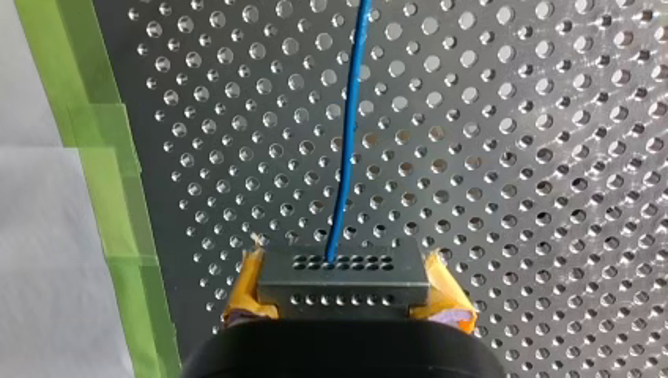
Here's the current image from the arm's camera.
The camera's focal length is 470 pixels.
Can you estimate how far the connector seen at x=339, y=277 is from the table seen at x=511, y=158? Use cm. 20.5 cm
camera to the connector seen at x=339, y=277 distance pls
Use cm. 11.4 cm
How far does the green tape seen at x=101, y=158 lie from the point of view of this shot? Use cm. 31.7 cm
Depth reading at the table seen at x=511, y=158? Use cm. 28.5 cm
Checking: how far is the surface at x=638, y=233 from my camera right now? Use cm. 28.9 cm
I want to know how far the surface at x=612, y=62 is from the camera. Use cm. 25.8 cm
